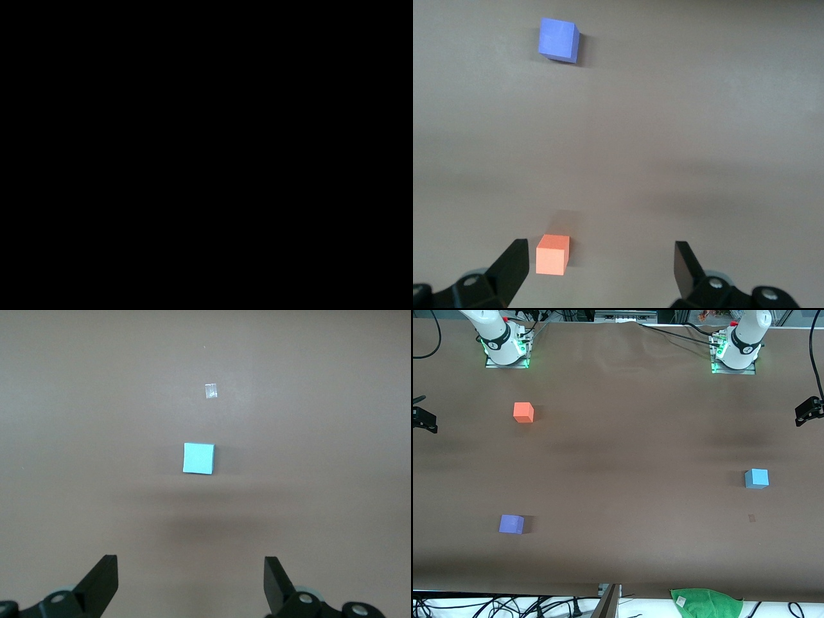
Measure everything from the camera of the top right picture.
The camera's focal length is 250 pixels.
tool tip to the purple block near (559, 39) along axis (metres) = 0.308
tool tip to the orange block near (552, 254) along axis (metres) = 0.353
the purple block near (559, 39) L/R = left
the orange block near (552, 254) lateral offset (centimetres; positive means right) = -13.3
